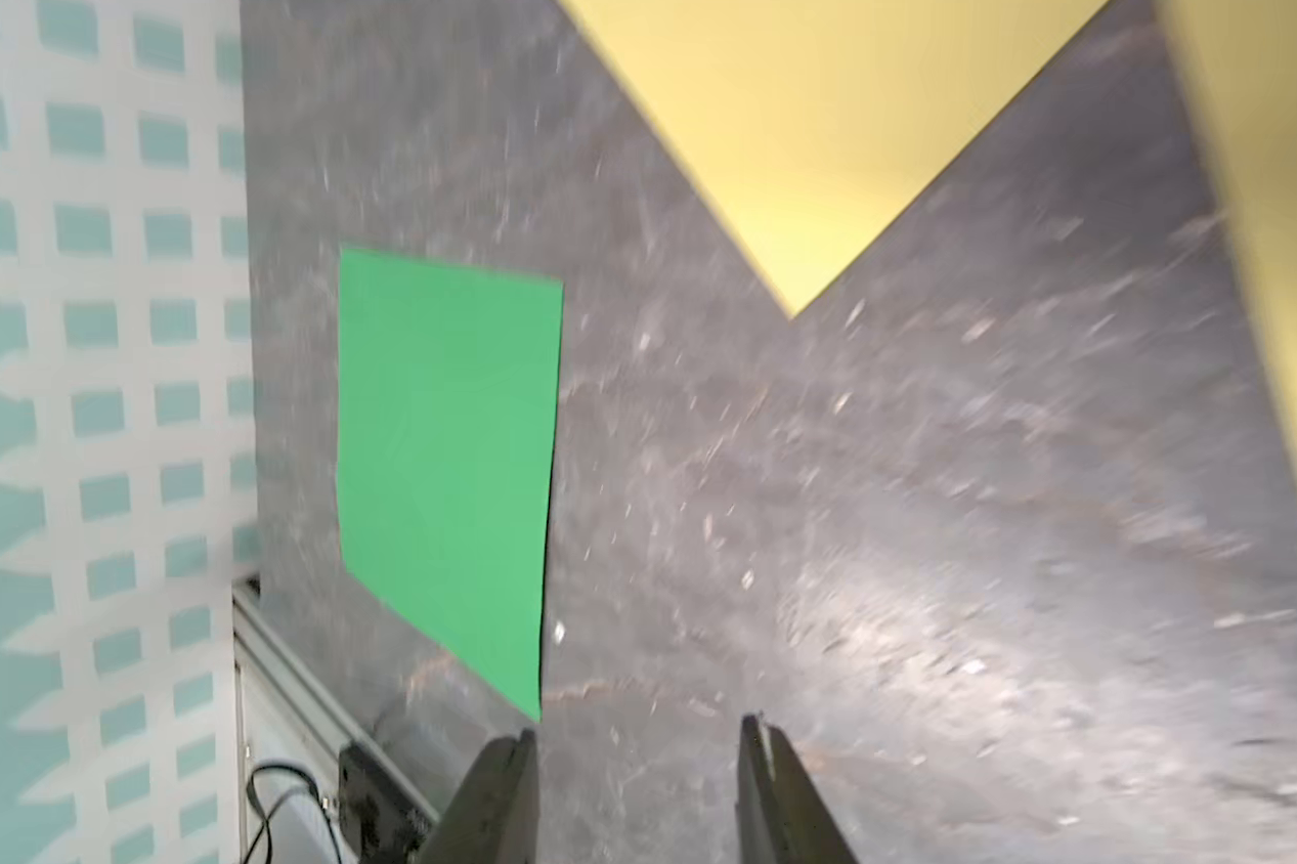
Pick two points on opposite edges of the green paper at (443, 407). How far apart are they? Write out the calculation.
Actual span ≈ 18.7 cm
Endpoints: (431, 637), (451, 265)
Apparent span = √((451 - 431)² + (637 - 265)²) = 373 px
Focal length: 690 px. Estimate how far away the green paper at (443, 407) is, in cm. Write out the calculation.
Depth = focal length × actual span / apparent span = 690 × 18.7 / 373 = 34.6 cm
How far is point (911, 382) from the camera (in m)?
0.190
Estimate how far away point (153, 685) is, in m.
0.567
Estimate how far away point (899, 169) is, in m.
0.186
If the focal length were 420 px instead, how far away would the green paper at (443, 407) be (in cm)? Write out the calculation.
Depth = focal length × actual span / apparent span = 420 × 18.7 / 373 = 21.1 cm
